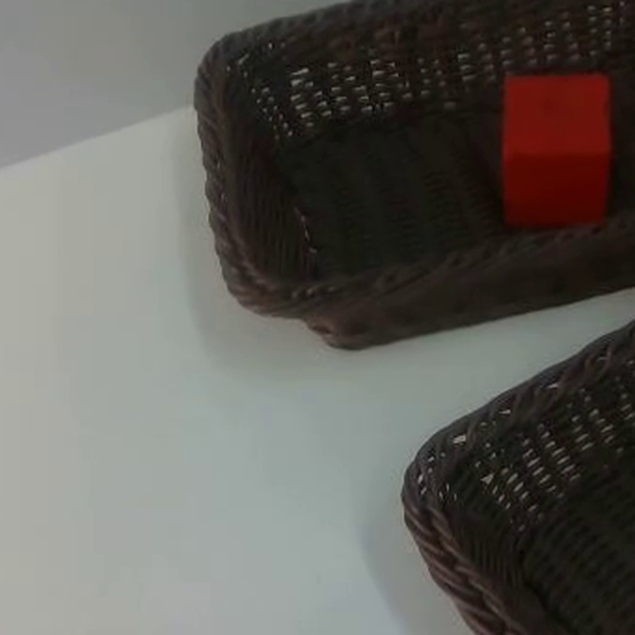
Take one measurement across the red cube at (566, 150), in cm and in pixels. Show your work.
True span ≈ 5.0 cm
Opposite edges: (501, 150), (611, 150)
Apparent span = 611 - 501 = 110 px
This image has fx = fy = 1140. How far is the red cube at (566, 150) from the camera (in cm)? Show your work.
Distance from the camera = focal length × true span / apparent span = 1140 × 5.0 / 110 = 51.8 cm
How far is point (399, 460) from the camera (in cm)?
52.5
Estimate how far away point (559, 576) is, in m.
0.470
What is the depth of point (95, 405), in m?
0.561
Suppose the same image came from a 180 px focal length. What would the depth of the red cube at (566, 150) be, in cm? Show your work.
Distance from the camera = focal length × true span / apparent span = 180 × 5.0 / 110 = 8.2 cm
